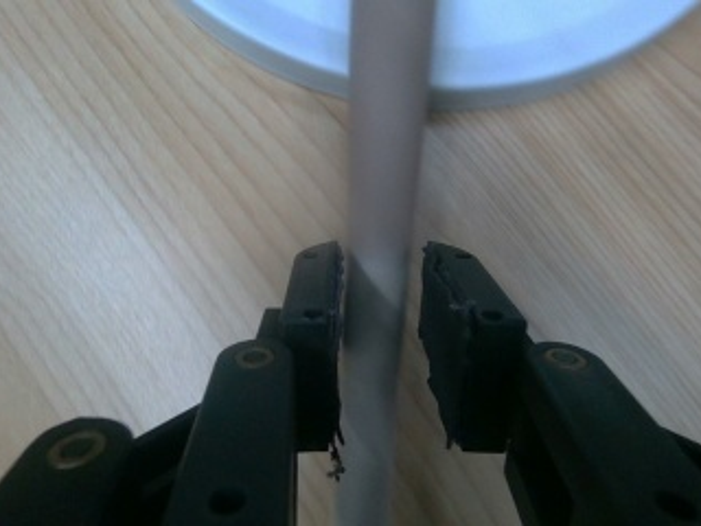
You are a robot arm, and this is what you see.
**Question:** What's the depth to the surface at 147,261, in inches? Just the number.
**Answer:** 5.0

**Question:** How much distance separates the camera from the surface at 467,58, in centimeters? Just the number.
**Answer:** 12.8

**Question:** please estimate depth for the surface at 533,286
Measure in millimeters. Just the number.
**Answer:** 132

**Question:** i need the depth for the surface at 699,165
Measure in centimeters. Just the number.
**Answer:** 13.8

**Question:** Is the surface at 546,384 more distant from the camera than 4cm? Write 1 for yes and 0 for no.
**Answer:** 1

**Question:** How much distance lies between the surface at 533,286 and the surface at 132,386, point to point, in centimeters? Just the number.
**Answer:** 11.1

